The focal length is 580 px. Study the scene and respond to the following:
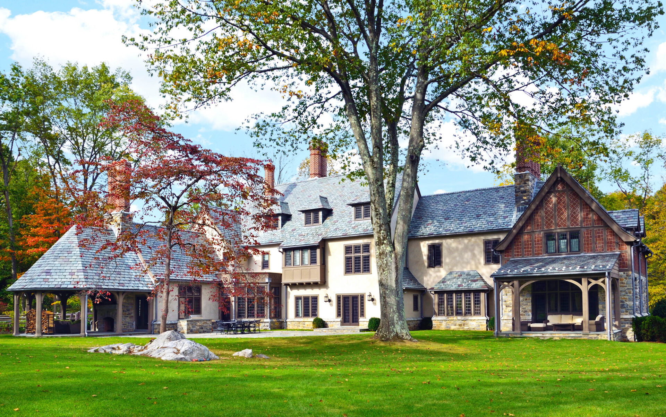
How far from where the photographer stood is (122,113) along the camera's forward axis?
62.7 feet

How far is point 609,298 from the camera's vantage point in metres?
24.1

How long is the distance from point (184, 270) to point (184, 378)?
24397mm

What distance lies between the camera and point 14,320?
103 feet

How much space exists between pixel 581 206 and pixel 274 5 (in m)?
17.3

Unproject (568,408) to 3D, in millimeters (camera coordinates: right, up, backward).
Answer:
(3650, -3114, -8938)

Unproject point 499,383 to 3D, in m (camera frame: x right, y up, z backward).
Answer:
(3.26, -3.43, -11.25)

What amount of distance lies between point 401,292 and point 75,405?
14179 mm

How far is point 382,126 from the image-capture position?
2564cm

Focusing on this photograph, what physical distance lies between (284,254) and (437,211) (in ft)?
33.0

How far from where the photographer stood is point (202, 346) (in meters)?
15.9

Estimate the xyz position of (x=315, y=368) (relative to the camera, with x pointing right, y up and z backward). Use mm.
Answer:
(-427, -3837, -13750)

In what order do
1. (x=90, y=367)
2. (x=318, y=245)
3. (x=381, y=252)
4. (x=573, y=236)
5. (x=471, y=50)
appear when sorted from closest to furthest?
(x=90, y=367) → (x=471, y=50) → (x=381, y=252) → (x=573, y=236) → (x=318, y=245)

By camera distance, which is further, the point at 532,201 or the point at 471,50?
the point at 532,201

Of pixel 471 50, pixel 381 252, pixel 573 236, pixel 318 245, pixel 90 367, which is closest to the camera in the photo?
pixel 90 367

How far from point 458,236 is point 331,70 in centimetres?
1560

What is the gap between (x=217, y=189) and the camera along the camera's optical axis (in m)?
20.0

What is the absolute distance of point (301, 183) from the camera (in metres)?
42.2

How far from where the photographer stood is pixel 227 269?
2164 cm

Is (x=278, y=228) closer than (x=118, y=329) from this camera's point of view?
No

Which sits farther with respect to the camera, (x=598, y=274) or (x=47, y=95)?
(x=47, y=95)

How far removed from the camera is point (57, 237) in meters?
38.0

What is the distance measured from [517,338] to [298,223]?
1742 cm
